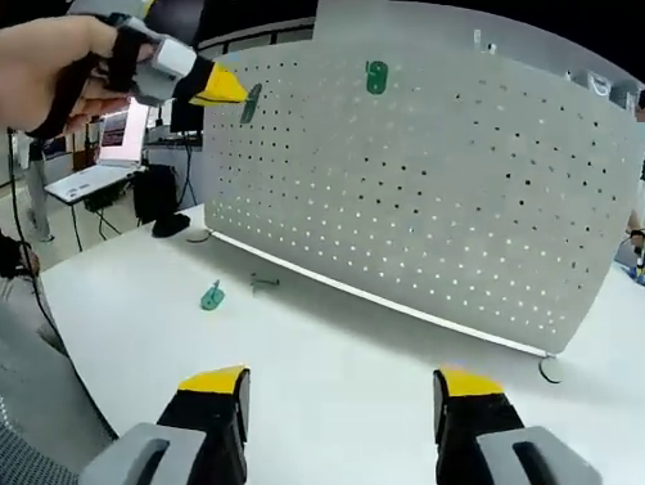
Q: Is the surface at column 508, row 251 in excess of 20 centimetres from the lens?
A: Yep.
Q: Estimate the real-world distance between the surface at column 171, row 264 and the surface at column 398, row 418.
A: 43 centimetres.
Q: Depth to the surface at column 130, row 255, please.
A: 44 centimetres.
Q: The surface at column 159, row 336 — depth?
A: 29 centimetres.
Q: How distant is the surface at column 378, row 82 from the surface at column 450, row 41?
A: 270 centimetres.
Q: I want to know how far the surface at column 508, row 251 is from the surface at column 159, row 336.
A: 45 centimetres.
